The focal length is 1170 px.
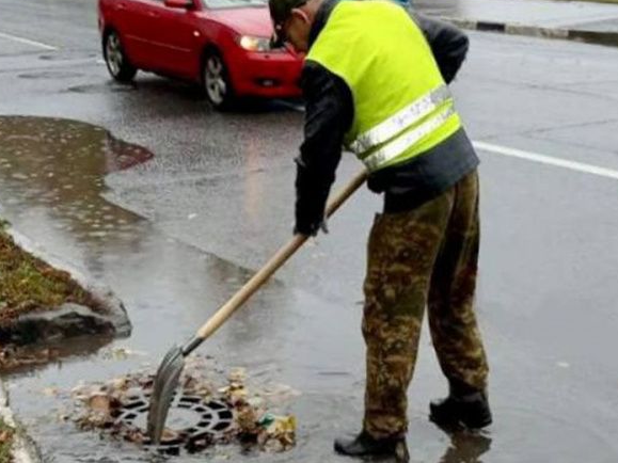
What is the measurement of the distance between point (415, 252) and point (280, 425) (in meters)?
0.90

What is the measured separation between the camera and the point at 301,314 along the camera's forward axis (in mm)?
5692

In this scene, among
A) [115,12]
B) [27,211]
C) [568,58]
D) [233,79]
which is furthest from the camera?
[568,58]

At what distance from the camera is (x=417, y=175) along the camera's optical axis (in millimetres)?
3888

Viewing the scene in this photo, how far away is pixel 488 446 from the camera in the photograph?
13.9 feet

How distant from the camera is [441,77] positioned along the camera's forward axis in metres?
4.07

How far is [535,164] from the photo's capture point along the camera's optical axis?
8676mm

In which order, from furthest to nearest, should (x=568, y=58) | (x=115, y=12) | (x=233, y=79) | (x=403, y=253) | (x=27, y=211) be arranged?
(x=568, y=58) → (x=115, y=12) → (x=233, y=79) → (x=27, y=211) → (x=403, y=253)

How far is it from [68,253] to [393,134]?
11.2ft

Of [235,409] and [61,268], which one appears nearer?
[235,409]

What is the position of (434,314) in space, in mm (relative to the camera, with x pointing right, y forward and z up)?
(467, 4339, -307)

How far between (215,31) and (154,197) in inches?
158

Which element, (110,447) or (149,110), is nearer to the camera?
(110,447)

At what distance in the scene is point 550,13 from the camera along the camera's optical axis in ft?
79.5

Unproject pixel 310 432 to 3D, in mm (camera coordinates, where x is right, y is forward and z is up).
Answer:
(5, 4394, -748)

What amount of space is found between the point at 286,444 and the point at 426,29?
158 cm

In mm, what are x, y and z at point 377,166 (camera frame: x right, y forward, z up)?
(229, 3927, 216)

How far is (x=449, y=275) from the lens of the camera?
422 cm

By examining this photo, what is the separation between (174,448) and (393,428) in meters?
0.80

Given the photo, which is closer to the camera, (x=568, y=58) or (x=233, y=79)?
(x=233, y=79)

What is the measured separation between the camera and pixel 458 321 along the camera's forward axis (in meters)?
4.31

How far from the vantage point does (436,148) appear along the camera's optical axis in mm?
3927

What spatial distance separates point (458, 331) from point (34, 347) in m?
2.03
